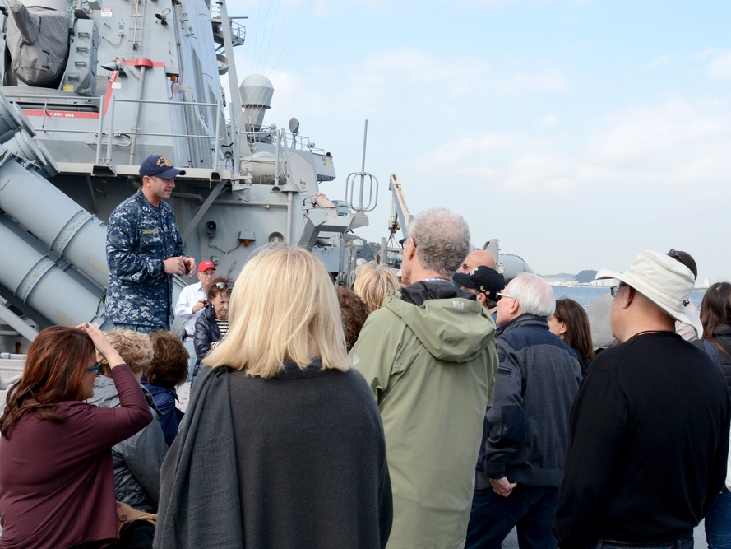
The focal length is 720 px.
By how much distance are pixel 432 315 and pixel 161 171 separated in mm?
2241

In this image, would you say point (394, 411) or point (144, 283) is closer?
point (394, 411)

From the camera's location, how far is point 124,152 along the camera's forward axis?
9535 millimetres

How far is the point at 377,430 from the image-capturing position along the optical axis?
176 cm

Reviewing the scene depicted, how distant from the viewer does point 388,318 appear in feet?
7.83

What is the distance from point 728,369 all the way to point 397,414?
5.97 feet

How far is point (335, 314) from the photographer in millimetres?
1771

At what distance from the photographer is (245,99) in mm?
21471

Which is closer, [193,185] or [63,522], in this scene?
[63,522]

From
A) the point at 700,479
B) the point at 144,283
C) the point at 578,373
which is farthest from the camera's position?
the point at 144,283

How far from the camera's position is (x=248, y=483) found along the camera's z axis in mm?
1616

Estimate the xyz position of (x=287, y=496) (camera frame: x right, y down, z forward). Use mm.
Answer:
(-177, 504, 1640)

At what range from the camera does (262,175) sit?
10.7 meters

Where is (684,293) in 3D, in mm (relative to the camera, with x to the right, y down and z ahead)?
(939, 56, 2109)

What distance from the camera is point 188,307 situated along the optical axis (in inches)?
216

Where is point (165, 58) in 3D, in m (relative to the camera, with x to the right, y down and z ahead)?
(-2.95, -3.18, 10.70)

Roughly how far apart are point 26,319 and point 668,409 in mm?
7447

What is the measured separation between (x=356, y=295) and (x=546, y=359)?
2.96 feet

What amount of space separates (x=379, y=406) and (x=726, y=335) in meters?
1.94

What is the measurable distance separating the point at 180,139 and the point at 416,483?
8476 mm

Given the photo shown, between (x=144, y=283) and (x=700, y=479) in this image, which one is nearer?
(x=700, y=479)

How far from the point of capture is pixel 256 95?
21341 millimetres

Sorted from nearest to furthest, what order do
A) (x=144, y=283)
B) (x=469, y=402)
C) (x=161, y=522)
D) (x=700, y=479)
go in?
(x=161, y=522) < (x=700, y=479) < (x=469, y=402) < (x=144, y=283)
